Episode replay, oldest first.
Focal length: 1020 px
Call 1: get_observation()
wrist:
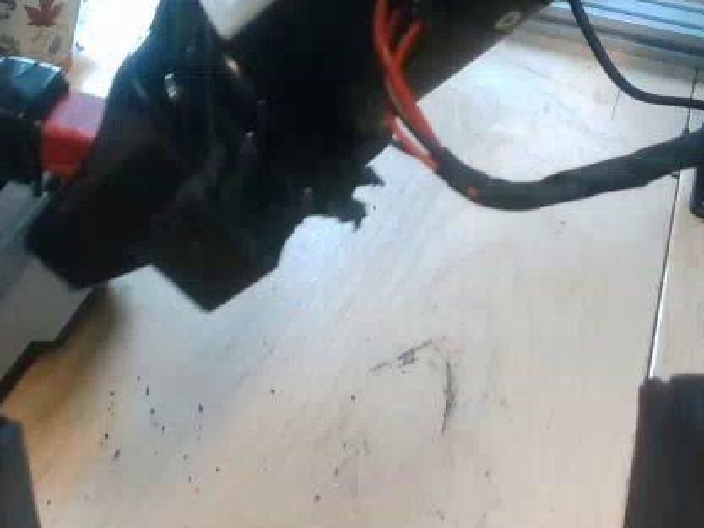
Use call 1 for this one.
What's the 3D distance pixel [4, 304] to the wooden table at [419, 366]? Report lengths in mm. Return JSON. {"answer_mm": 160}
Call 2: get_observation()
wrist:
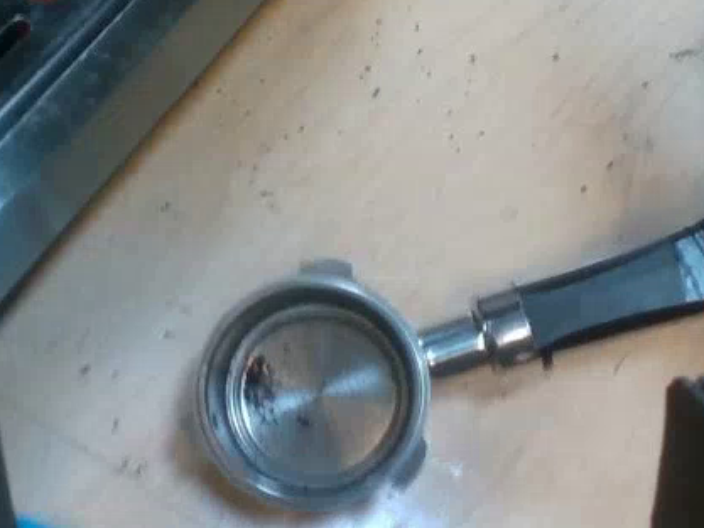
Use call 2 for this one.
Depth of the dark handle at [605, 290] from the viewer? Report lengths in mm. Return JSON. {"answer_mm": 297}
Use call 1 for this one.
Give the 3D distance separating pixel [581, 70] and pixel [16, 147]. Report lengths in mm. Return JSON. {"answer_mm": 402}
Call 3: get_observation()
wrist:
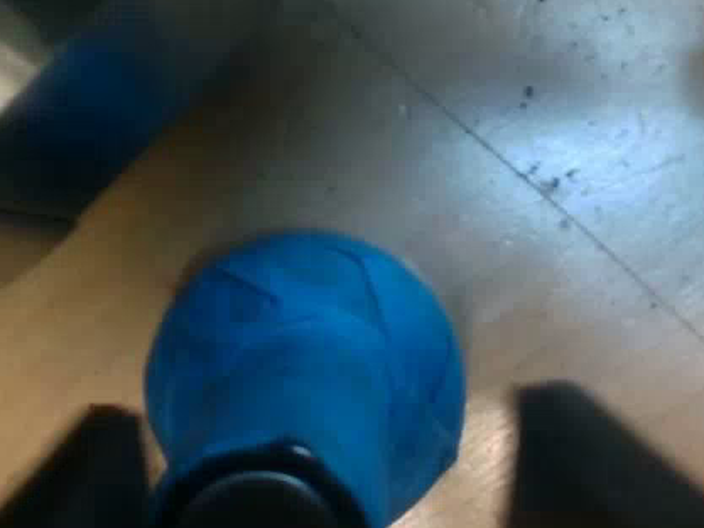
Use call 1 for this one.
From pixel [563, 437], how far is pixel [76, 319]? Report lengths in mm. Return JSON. {"answer_mm": 195}
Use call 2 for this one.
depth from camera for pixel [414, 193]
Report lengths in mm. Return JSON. {"answer_mm": 321}
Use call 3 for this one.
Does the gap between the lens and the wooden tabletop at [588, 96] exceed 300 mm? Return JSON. {"answer": false}
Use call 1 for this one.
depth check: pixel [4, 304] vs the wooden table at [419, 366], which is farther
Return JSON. {"answer": "wooden table at [419, 366]"}
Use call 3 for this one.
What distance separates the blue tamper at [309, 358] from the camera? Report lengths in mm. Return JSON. {"answer_mm": 127}
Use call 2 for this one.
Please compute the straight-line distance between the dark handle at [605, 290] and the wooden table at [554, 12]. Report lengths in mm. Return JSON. {"answer_mm": 111}
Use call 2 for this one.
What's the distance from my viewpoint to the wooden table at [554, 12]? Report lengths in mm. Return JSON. {"answer_mm": 356}
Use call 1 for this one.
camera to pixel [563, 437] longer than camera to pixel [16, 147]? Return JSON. {"answer": true}
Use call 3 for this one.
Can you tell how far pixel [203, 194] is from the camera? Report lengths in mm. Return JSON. {"answer_mm": 161}
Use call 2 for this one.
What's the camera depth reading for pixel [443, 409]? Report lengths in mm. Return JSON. {"answer_mm": 295}
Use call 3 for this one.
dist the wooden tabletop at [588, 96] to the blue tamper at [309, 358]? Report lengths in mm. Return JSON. {"answer_mm": 63}
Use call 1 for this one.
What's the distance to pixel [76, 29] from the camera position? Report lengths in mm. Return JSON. {"answer_mm": 570}
